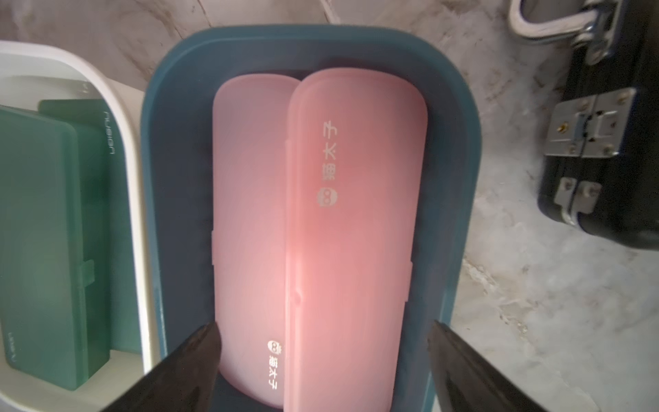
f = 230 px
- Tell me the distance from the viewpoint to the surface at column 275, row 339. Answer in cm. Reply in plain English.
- The surface at column 275, row 339 has a depth from the camera of 15.6 cm.
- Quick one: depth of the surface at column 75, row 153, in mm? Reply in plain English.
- The surface at column 75, row 153 is at a depth of 150 mm.
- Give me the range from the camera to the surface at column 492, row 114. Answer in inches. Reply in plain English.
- The surface at column 492, row 114 appears at a camera distance of 6.0 in.
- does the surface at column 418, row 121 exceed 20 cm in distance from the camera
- no
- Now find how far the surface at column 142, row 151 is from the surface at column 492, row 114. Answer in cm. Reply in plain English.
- The distance from the surface at column 492, row 114 to the surface at column 142, row 151 is 21.2 cm.
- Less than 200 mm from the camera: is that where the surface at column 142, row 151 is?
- yes
